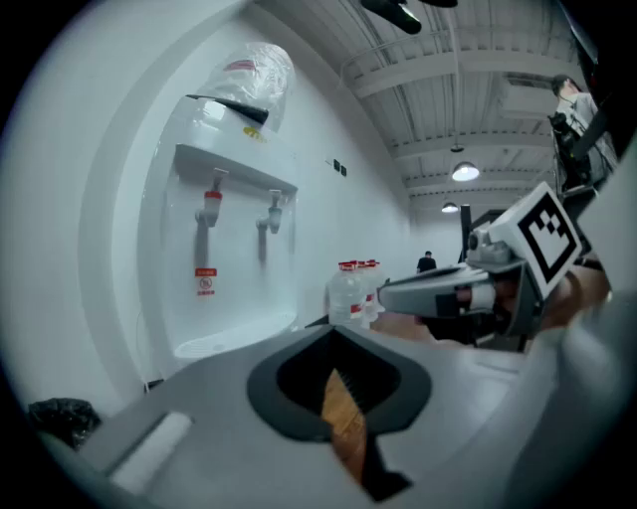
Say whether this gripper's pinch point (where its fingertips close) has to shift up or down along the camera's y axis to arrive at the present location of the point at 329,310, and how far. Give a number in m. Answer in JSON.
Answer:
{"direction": "down", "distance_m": 0.340}

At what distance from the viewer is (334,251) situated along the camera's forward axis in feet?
3.680

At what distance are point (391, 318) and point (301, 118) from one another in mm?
1661

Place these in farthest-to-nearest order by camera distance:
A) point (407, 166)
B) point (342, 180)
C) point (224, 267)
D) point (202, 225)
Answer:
point (407, 166), point (342, 180), point (224, 267), point (202, 225)

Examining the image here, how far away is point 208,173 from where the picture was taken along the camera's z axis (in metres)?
0.186

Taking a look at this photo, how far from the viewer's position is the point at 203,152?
6.09 inches

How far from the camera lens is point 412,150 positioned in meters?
2.349

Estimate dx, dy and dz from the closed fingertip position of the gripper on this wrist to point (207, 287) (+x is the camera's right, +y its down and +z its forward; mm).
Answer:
(-185, 2, 85)

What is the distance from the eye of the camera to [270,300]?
0.288 meters

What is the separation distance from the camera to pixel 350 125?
54.20 inches

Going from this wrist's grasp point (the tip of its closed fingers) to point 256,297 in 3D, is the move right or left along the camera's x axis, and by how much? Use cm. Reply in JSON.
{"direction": "left", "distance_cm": 13.3}

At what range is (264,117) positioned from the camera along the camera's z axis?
21.0 cm

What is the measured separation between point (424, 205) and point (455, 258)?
185.7 centimetres

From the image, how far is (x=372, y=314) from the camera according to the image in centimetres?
107.1

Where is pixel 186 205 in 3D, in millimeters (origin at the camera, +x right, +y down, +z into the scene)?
(-195, -68, 167)

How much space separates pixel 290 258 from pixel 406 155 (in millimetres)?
3342

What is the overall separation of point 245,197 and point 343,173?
1.200 m

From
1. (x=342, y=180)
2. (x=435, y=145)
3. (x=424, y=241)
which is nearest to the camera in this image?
(x=342, y=180)

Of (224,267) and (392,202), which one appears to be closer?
(224,267)

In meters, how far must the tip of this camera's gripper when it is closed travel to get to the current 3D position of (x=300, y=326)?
0.249

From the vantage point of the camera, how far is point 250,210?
255 mm

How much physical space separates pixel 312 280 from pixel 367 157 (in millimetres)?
1710

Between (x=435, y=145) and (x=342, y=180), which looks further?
(x=435, y=145)

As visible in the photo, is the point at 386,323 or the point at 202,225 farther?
the point at 386,323

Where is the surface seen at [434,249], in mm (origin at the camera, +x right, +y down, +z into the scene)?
(3258, -90, 3775)

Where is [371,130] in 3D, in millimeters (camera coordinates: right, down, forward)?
(777, -1920, 1918)

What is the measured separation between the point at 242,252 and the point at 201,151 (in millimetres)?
171
